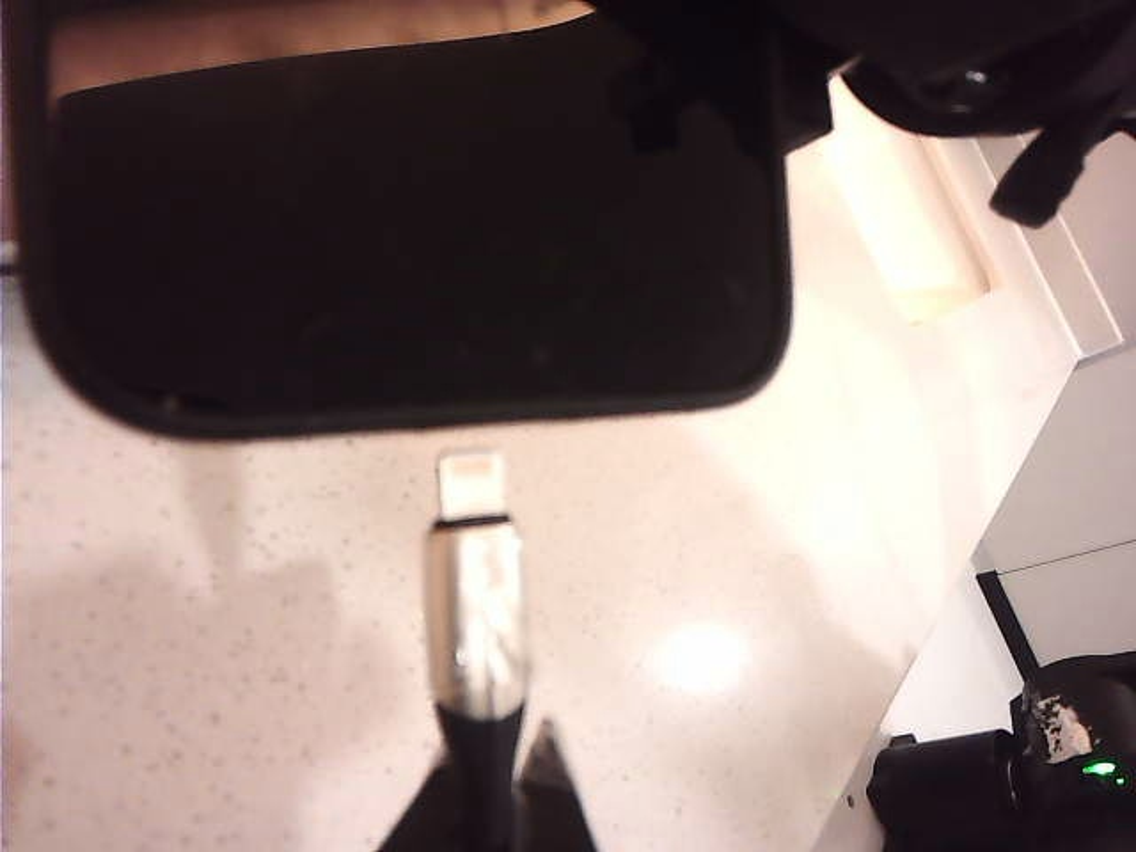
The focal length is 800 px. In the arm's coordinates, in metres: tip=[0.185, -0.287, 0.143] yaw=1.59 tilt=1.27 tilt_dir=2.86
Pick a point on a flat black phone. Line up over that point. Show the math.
Flat black phone: pixel (409, 222)
Going straight down, the gripper lands at: (241, 829)
Gap right in the image ≈ -0.039 m (measured in the arm's xy plane; from this camera angle, the point appears right of the landing spot)
Gap up in the image ≈ 0.034 m
Image right, in the arm's axes = (cos(yaw), sin(yaw)) = (cos(1.59), sin(1.59)) = (-0.019, 1.000)
Image up, in the arm's axes = (-sin(yaw), cos(yaw)) = (-1.000, -0.019)
Move = gap right · image right + gap up · image up = -0.039 · (-0.019, 1.000) + 0.034 · (-1.000, -0.019) = (-0.033, -0.040) m
Goal = tip + move = (0.185, -0.287) + (-0.033, -0.040) = (0.152, -0.327) m
Length of the move = √((-0.033)² + (-0.040)²) = 0.052 m
Lined up to begin with (within 0.02 m)? 0.052 ≥ 0.02, so no
